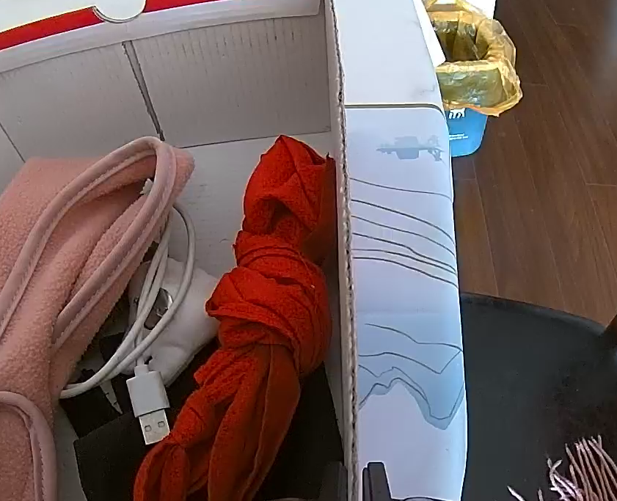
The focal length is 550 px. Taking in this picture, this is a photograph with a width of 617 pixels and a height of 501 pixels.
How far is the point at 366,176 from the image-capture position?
28.7 centimetres

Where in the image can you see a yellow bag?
(468, 61)

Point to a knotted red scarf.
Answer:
(269, 325)

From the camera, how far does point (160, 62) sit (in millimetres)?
269

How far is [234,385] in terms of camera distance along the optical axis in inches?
7.01

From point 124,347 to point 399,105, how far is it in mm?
212

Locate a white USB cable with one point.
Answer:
[148,394]

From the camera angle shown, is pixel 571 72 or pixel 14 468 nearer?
pixel 14 468

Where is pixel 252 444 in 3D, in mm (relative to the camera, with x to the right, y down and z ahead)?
(-19, 63, 171)

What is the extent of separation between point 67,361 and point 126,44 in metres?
0.159

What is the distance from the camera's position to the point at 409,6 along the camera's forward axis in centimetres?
39.7

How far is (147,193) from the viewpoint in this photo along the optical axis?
225mm

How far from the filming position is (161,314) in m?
0.221

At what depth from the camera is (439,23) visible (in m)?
1.193

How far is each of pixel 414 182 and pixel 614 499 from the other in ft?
1.230

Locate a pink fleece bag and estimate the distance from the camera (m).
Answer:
[13,311], 0.196 m

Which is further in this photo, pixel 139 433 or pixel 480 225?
pixel 480 225

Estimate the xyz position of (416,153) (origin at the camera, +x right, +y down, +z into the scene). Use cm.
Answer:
(5.8, -5.4, 29.5)

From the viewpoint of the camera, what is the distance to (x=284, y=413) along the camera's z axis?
179 mm

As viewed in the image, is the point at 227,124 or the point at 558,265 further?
the point at 558,265

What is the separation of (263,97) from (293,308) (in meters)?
0.147
